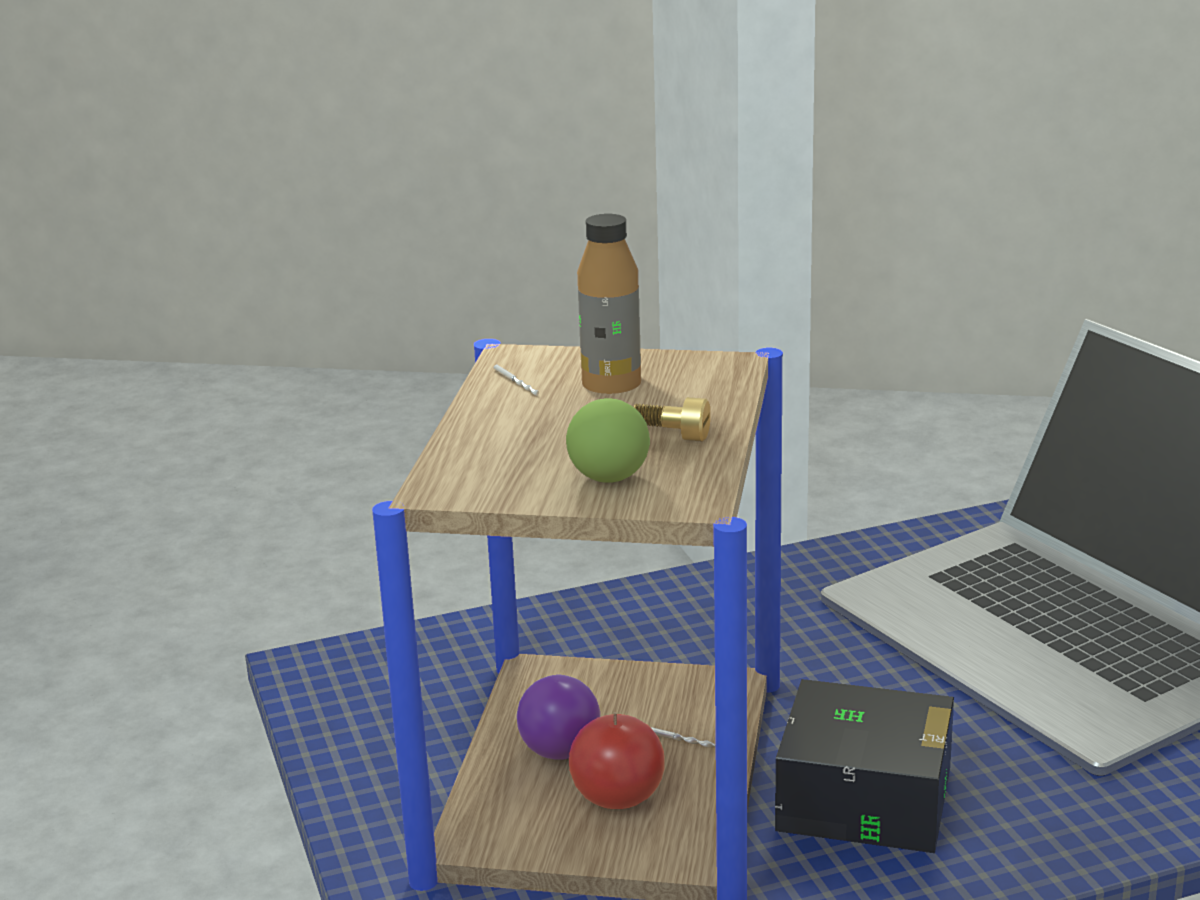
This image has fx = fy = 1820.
Prompt: How far does the box at (864, 765) lie from the point of view of this shot? I need it in m. Answer in JSON.
Response: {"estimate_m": 1.34}

Prompt: Could you estimate how far the ball at (555, 714) is from the camera? I need it in m. Answer in JSON.
Response: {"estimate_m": 1.41}

Prompt: Any idea how far pixel (356, 830) is from the box at (864, 765)? I need it in m. Answer in JSON.
Response: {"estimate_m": 0.39}

